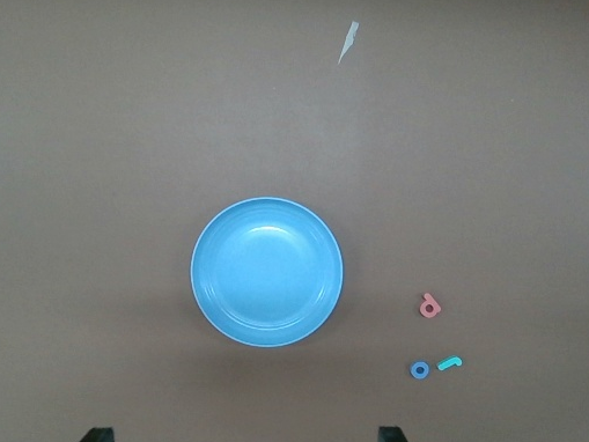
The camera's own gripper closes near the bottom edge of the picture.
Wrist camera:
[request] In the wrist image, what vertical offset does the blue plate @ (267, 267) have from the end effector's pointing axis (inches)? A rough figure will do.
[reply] 1 in up in the wrist view.
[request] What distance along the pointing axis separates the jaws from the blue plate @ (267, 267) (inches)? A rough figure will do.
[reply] 18 in more.
